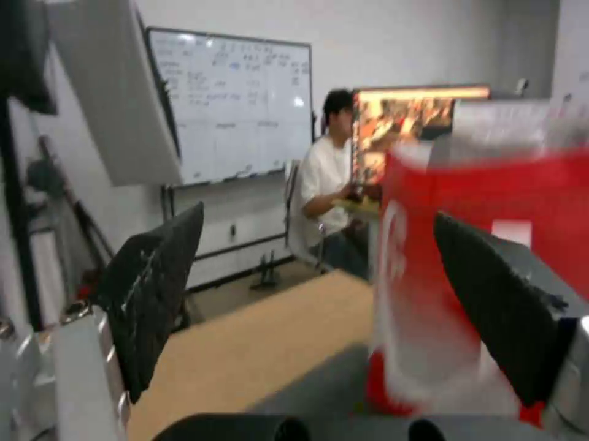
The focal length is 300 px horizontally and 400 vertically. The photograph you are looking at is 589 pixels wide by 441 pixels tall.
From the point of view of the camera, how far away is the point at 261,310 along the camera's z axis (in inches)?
27.79

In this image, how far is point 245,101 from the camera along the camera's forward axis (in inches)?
112.54

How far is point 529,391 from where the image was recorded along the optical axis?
0.080 metres

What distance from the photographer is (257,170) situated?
3028 millimetres

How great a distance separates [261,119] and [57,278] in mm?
1998

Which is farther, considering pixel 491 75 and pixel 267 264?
pixel 491 75

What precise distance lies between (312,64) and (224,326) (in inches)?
113.49

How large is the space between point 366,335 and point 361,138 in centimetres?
97.5

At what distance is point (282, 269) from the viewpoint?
129.65 inches

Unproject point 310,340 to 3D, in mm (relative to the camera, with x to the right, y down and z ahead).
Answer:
(34, 175, 594)

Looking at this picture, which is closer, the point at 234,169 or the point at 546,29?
the point at 234,169

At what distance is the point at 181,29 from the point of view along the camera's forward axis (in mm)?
2505

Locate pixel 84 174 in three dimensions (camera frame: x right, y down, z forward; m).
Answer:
(-1.618, -0.285, 2.292)

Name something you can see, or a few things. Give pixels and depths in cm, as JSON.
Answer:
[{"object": "red panel", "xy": [491, 202], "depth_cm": 19.6}]

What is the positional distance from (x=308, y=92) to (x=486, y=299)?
130.12 inches

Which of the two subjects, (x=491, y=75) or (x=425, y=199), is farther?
(x=491, y=75)

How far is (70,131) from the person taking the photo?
220.8cm

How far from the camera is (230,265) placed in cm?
306.5
